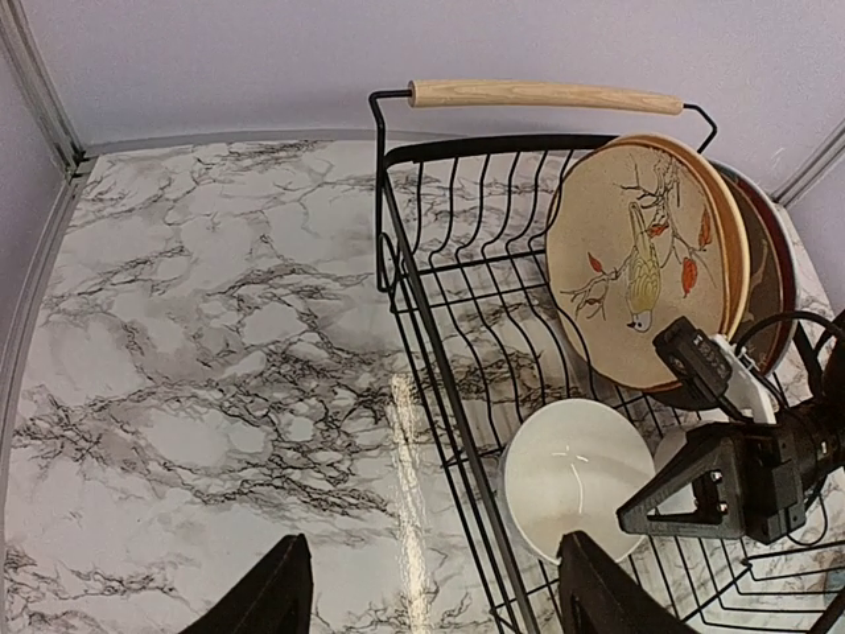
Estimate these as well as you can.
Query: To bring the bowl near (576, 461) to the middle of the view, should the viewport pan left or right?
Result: right
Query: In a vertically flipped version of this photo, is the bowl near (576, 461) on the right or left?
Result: right
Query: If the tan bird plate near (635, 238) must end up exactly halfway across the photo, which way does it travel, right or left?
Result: left
